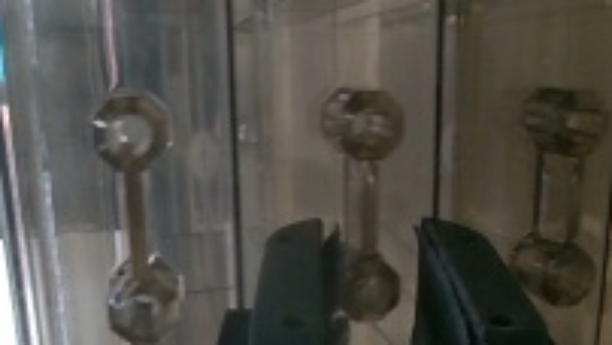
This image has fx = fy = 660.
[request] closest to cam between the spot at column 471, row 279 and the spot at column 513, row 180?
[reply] the spot at column 471, row 279
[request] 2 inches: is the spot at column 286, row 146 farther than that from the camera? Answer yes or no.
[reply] yes
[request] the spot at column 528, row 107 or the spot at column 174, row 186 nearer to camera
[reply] the spot at column 174, row 186
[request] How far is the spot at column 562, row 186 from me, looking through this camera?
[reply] 4.4 inches
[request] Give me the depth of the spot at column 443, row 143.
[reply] 3.7 inches
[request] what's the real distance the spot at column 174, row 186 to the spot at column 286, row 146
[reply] 0.6 inches
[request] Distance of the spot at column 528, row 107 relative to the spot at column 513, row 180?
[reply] 0.5 inches
